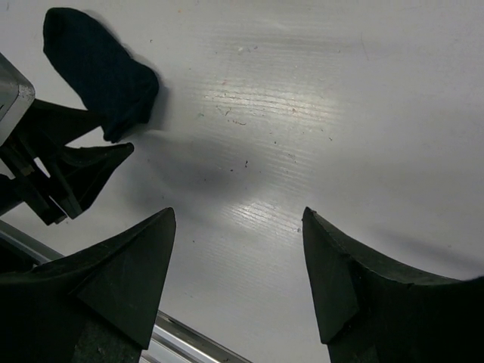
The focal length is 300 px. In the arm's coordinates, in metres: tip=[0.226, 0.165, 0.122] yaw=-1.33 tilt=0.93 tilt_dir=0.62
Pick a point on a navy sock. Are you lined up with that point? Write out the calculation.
Navy sock: at (116, 87)
Where the gripper would land if it went straight down: (303, 198)
Error right in the image ≈ -0.204 m
Error up in the image ≈ 0.115 m
Image right, in the arm's axes = (cos(yaw), sin(yaw)) = (cos(-1.33), sin(-1.33)) = (0.238, -0.971)
Image up, in the arm's axes = (-sin(yaw), cos(yaw)) = (0.971, 0.238)
Move = error right × image right + error up × image up = -0.204 × (0.238, -0.971) + 0.115 × (0.971, 0.238) = (0.063, 0.225) m
Target = tip + move = (0.226, 0.165) + (0.063, 0.225) = (0.289, 0.390) m
Length of the move = √(0.063² + 0.225²) = 0.234 m
Lined up (within 0.02 m)? 0.234 ≥ 0.02, so no
